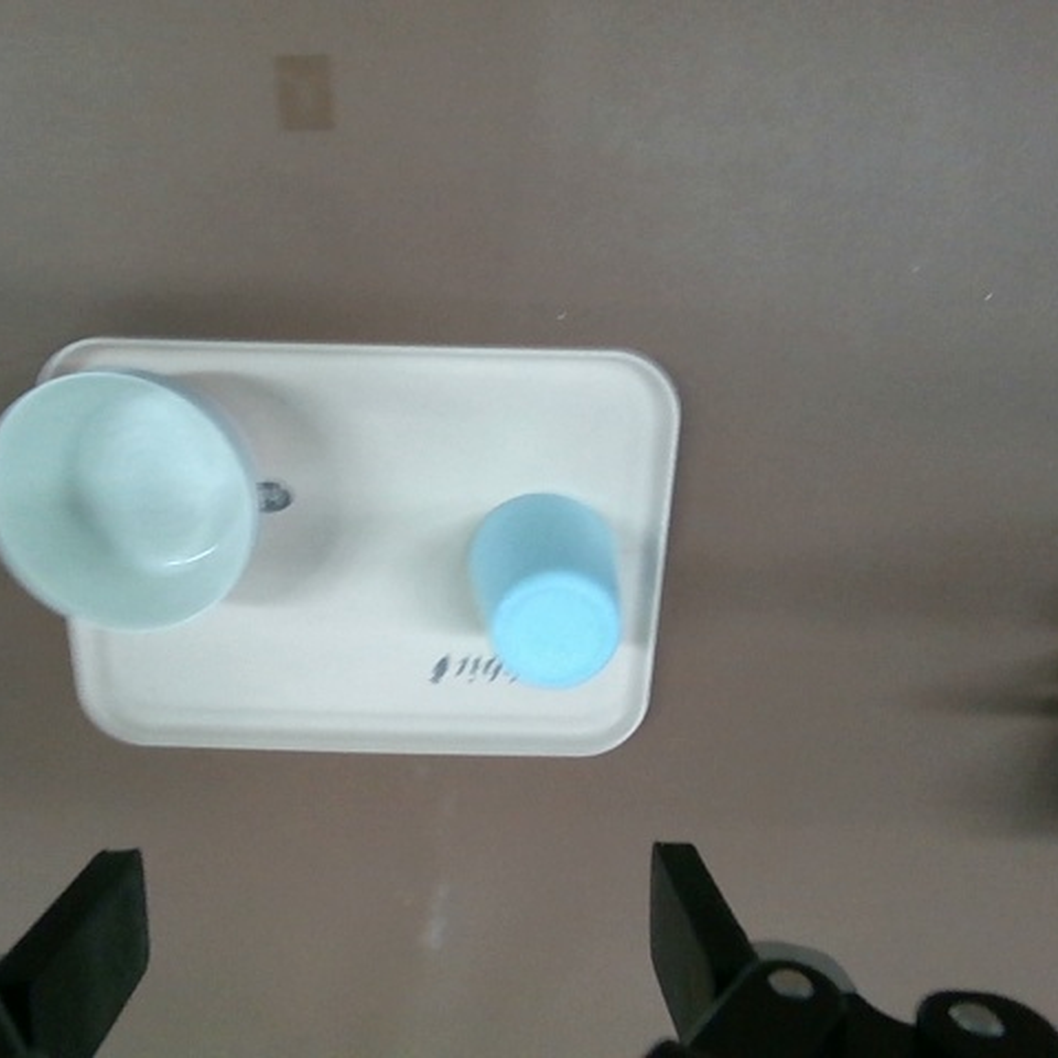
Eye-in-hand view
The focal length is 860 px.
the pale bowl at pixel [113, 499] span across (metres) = 0.12
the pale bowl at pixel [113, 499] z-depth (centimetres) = 41
